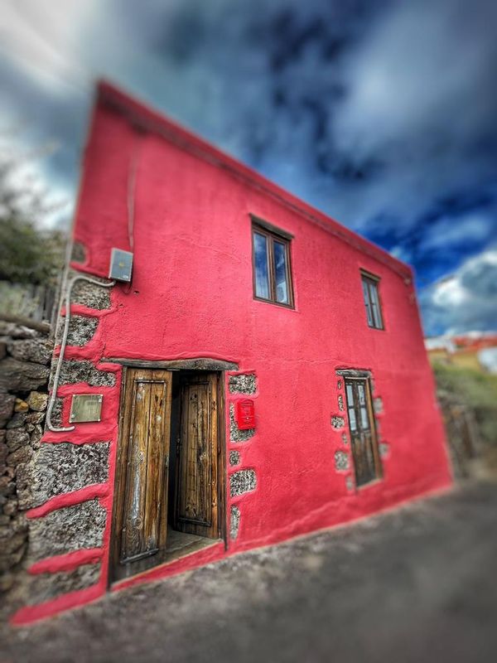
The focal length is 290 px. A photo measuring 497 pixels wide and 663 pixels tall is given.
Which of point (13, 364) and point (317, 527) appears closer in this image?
point (13, 364)

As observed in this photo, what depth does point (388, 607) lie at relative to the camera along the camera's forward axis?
2.02 m

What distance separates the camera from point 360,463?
14.7 ft

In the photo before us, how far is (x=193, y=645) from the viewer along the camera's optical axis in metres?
1.92

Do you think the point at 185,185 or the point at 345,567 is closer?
the point at 345,567

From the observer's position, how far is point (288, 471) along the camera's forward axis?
3664 mm

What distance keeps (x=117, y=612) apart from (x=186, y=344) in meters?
2.29

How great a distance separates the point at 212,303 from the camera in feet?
11.6

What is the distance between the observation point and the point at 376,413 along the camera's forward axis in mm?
4852

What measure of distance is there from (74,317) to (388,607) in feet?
11.1

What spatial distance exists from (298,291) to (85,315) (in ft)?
9.73

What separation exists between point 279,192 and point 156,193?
6.74ft

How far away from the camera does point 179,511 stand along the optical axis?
3580 mm

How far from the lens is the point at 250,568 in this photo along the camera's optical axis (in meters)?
2.88

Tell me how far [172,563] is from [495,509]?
9.61ft

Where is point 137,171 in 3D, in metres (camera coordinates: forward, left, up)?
(3.21, 1.25, 1.80)

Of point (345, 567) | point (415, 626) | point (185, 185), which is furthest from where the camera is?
point (185, 185)

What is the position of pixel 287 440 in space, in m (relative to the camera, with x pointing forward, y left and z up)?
(3.74, -0.50, -1.42)

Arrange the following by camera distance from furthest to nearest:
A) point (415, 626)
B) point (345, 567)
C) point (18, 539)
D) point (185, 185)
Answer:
1. point (185, 185)
2. point (345, 567)
3. point (18, 539)
4. point (415, 626)

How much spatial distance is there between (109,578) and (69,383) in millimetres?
1705

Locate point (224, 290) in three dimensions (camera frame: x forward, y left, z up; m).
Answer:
(3.67, 0.30, 0.53)

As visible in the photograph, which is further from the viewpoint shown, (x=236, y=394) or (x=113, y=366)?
(x=236, y=394)

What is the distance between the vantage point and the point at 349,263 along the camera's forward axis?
17.7 feet
